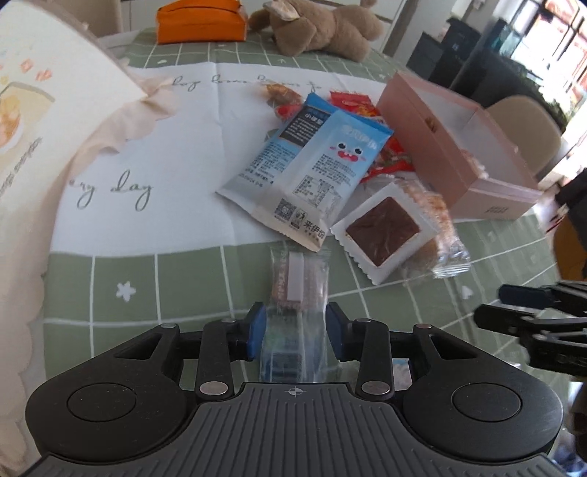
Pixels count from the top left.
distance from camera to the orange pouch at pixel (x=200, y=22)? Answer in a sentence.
I'd say 32.5 centimetres.
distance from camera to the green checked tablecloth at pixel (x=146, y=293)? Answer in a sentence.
I'd say 16.2 centimetres.
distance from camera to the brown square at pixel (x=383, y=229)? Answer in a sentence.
I'd say 20.9 centimetres.
